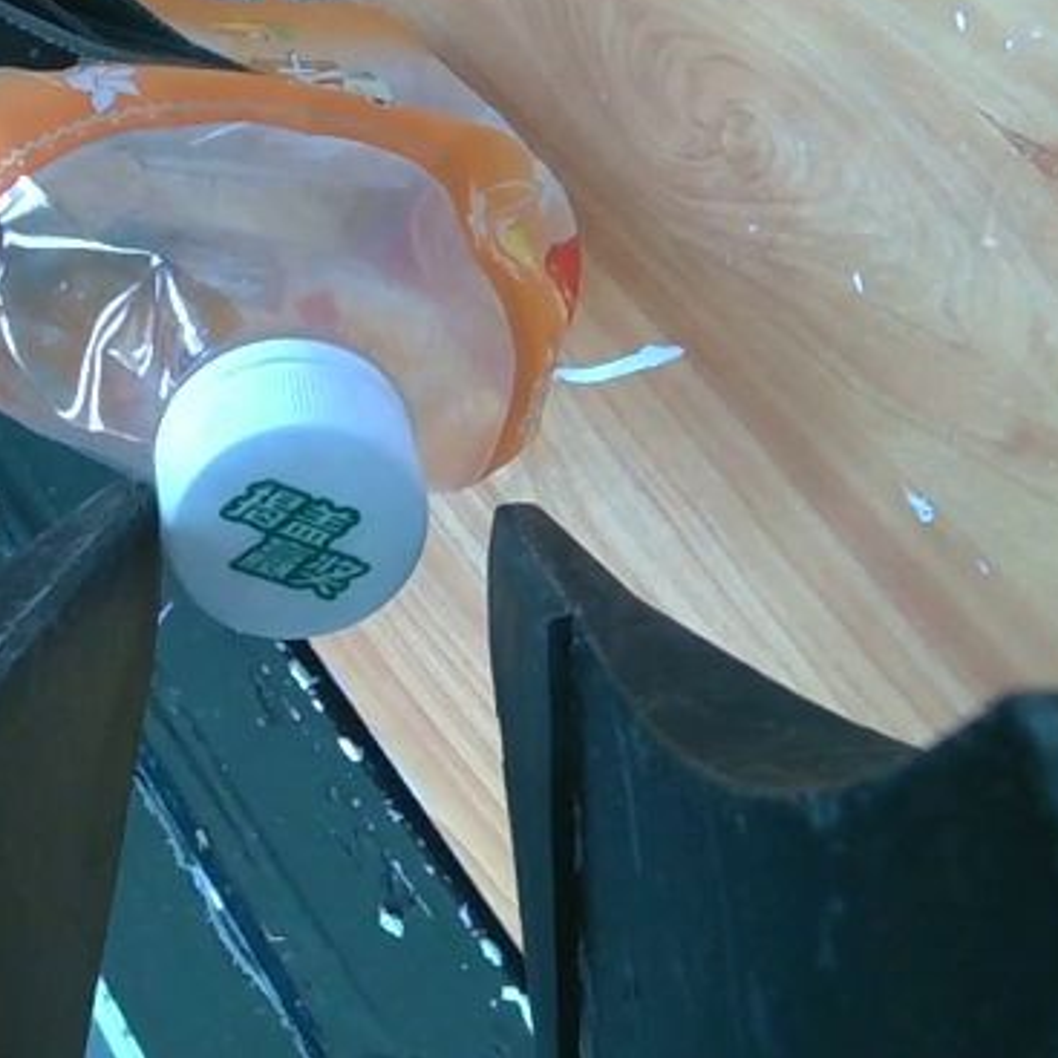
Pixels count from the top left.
For the white cap @ (283, 451) versus the bottle @ (232, 269), closer to the camera is the white cap.
The width across the white cap @ (283, 451) works out to 2.8 centimeters.
A straight line from the bottle @ (232, 269) to the white cap @ (283, 451) would be 3.6 centimeters long.
